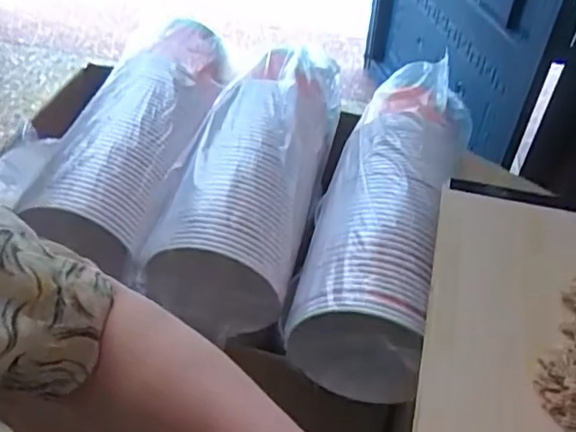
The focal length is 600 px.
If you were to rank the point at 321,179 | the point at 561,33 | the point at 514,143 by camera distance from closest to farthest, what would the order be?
the point at 321,179, the point at 561,33, the point at 514,143

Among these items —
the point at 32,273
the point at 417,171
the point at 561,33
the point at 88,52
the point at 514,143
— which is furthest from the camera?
the point at 88,52

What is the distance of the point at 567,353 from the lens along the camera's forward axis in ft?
1.642

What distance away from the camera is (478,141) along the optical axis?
1414mm

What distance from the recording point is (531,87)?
4.224 ft

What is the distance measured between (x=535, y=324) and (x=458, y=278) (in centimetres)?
8.8

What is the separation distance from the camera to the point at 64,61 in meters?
1.976

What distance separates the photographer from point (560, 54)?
4.019 ft

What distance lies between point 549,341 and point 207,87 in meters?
0.590

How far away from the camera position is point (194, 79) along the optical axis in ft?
2.864

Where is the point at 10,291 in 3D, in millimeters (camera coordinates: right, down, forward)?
(-131, 35, 282)

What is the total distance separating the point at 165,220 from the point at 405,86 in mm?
447

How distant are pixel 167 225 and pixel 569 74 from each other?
102.1 centimetres

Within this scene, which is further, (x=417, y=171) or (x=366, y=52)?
(x=366, y=52)

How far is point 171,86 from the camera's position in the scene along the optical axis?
834 millimetres

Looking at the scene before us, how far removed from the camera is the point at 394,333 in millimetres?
612

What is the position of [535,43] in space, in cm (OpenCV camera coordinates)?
(49.5, -34.6, 119.5)

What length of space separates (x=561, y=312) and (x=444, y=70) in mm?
509

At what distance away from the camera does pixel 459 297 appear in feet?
1.880

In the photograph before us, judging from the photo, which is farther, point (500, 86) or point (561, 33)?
point (500, 86)

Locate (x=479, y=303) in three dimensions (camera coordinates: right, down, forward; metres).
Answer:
(0.180, 0.082, 0.561)

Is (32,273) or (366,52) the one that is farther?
(366,52)

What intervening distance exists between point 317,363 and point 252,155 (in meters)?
0.264
